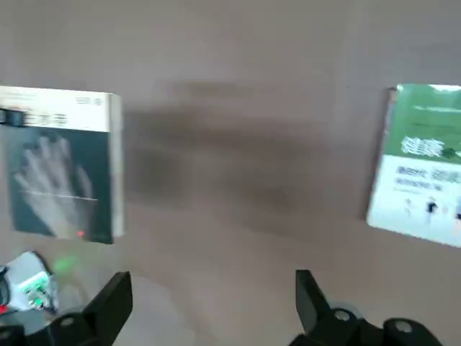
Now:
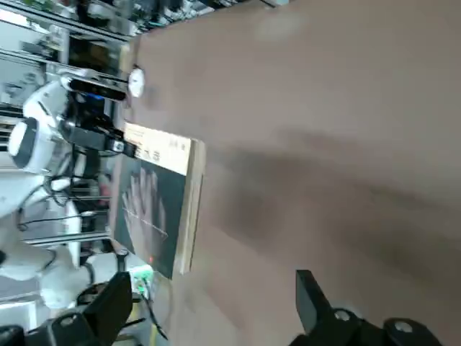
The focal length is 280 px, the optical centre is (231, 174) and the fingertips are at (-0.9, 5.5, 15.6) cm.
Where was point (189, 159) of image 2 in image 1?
[109, 114]
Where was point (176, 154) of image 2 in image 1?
[89, 112]
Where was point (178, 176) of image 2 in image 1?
[98, 134]
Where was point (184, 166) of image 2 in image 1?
[104, 122]
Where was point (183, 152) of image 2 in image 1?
[99, 107]
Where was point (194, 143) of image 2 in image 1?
[111, 96]
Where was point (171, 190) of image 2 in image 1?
[90, 152]
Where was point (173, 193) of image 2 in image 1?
[95, 155]
